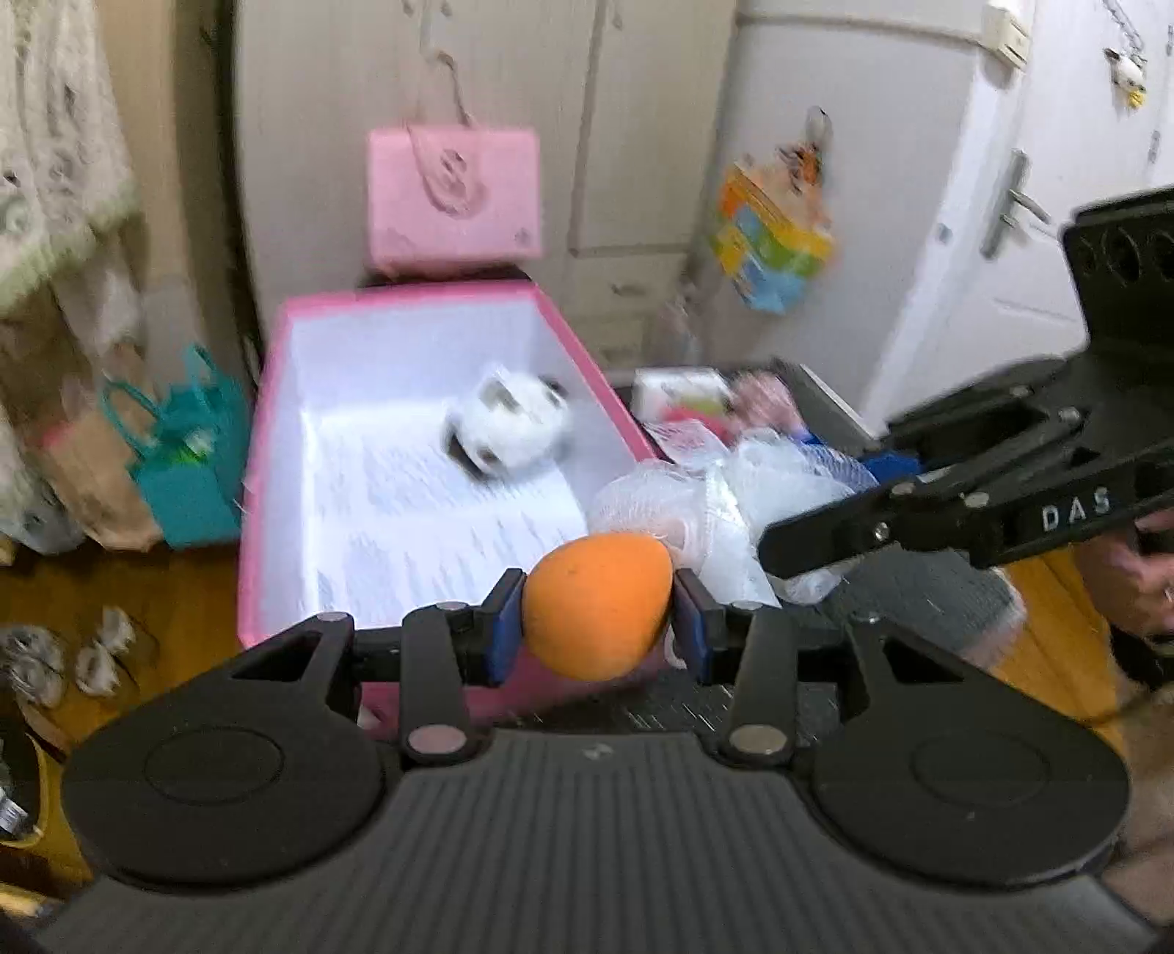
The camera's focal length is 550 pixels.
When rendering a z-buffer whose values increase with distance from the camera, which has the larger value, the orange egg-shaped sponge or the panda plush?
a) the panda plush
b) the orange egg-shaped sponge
a
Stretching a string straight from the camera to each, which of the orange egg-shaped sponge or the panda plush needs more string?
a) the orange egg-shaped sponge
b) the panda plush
b
